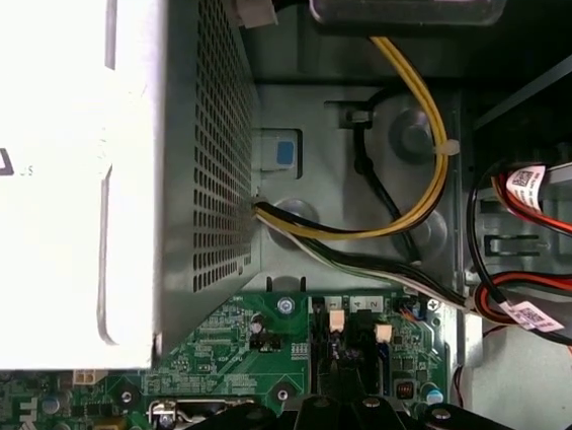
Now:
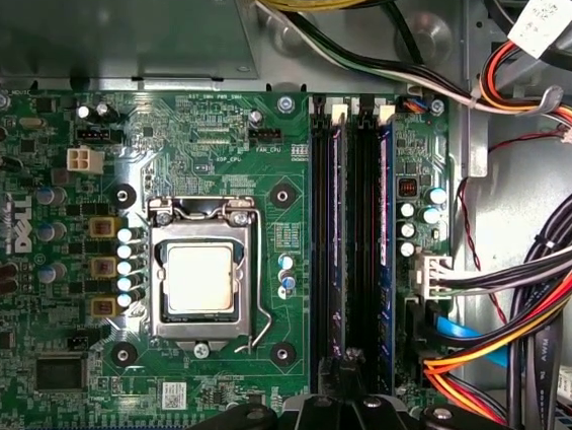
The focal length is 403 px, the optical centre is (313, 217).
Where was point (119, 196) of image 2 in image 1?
[124, 397]
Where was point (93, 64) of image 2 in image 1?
hidden
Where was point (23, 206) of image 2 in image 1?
[29, 408]
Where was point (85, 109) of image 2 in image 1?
hidden
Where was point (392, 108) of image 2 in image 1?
[388, 329]
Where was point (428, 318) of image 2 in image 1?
out of view
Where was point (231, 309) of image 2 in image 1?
out of view
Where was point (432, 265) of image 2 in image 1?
out of view
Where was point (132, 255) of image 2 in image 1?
out of view
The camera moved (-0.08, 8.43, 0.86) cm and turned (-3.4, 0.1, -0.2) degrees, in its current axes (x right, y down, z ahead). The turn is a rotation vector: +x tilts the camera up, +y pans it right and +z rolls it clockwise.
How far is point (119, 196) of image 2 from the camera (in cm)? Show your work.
Same point in image 1: (124, 397)
Lens distortion: small
With the camera's turn undone = (124, 397) rotated by (3.4, -0.1, 0.2) degrees = (127, 369)
Disparity in y = 369 - 196 = 173 px
Pixels from centre = 369 - 217 = 152 px
Depth = (focal length * move down - pixels from centre * move ahead) / disparity = (403 * 8.43 - 152 * 0.86) / 173 = (3397.29 - 130.72) / 173 = 3266.57 / 173 = 18.9 cm
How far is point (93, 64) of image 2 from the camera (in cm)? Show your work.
Same point in image 1: hidden, so can't triangulate
Estimated depth ~ 17.9 cm
